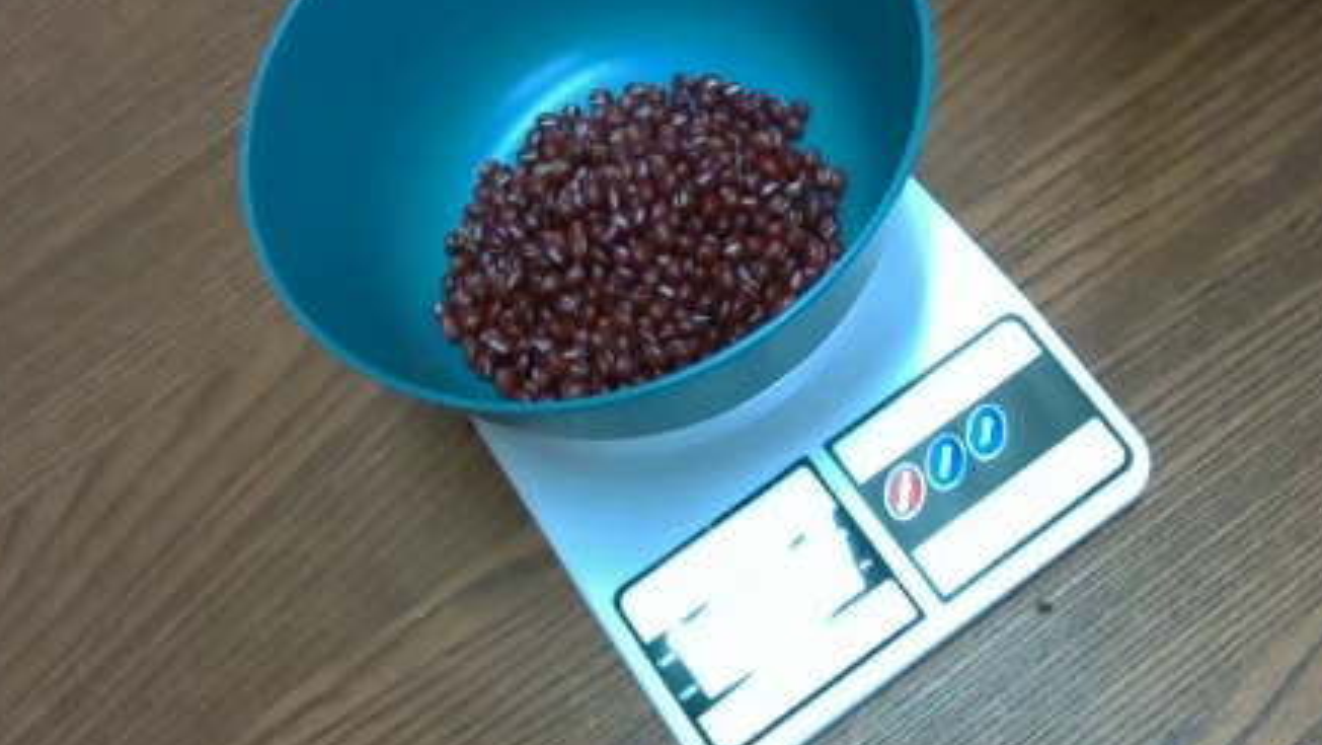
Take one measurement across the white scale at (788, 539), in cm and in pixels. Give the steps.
True span ≈ 15.2 cm
Opposite edges: (598, 614), (1046, 322)
Span in pixels = √((1046 - 598)² + (614 - 322)²) = 535 px
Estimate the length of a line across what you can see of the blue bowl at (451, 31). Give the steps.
True span ≈ 15.9 cm
Opposite edges: (244, 187), (901, 187)
Span in pixels = 901 - 244 = 657 px
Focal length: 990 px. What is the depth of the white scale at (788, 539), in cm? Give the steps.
Depth = focal length · true span / span in pixels = 990 · 15.2 / 535 = 28.1 cm
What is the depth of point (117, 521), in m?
0.33
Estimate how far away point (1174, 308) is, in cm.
29.9
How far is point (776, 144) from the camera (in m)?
0.28
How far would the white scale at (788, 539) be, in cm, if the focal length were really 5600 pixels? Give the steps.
Depth = focal length · true span / span in pixels = 5600 · 15.2 / 535 = 159.1 cm
